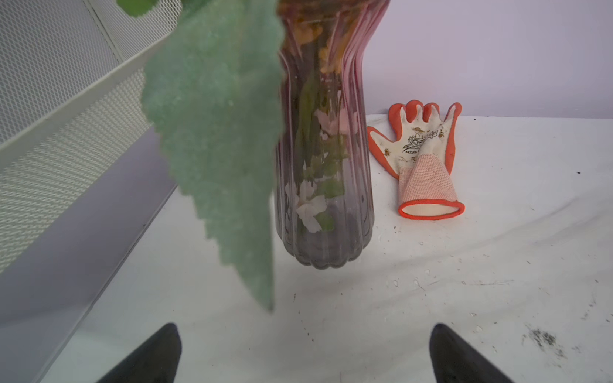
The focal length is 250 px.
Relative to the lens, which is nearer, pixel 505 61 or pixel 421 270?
pixel 421 270

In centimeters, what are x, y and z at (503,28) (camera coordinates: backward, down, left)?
(-33.6, -20.5, -26.4)

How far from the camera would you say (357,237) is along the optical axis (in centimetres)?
24.2

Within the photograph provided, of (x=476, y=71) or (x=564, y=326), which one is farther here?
(x=476, y=71)

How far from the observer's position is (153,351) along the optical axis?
0.078 m

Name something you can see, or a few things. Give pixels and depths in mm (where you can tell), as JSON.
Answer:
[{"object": "orange-and-white glove", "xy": [425, 159], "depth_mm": 309}, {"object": "ribbed glass vase", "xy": [323, 171]}]

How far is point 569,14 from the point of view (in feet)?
1.018

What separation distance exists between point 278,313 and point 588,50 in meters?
0.492

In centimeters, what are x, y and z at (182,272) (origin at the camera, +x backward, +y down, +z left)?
(-26.9, 8.3, 13.5)

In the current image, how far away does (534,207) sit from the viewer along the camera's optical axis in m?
0.272

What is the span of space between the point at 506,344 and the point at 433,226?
11.1 centimetres

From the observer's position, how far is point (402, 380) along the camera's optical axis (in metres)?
0.183

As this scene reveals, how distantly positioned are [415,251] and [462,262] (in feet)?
0.140

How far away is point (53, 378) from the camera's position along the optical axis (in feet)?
0.704

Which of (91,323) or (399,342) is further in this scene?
(91,323)

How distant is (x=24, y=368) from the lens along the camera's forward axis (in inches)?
8.56

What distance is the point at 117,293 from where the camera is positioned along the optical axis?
0.864ft

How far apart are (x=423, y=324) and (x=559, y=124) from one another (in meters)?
0.370
